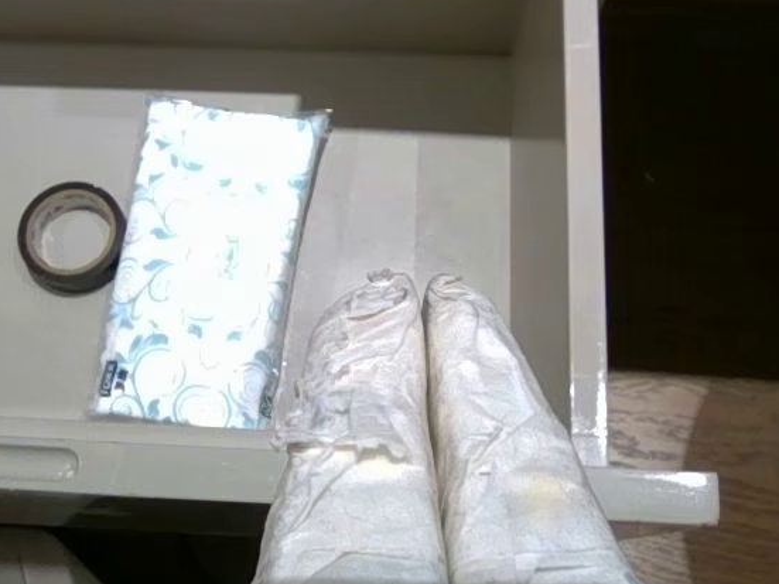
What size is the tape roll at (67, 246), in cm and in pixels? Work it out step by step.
Physical span ≈ 7.0 cm
Edges: (57, 293), (82, 183)
Apparent span = √((82 − 57)² + (293 − 183)²) = 113 px
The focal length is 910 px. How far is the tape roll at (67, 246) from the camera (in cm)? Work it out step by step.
Depth = focal length × physical span / apparent span = 910 × 7.0 / 113 = 56.4 cm
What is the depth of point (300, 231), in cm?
53.1
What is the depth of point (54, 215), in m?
0.554
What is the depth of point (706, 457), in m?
0.900
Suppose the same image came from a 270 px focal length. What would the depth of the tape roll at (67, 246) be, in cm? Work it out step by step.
Depth = focal length × physical span / apparent span = 270 × 7.0 / 113 = 16.7 cm
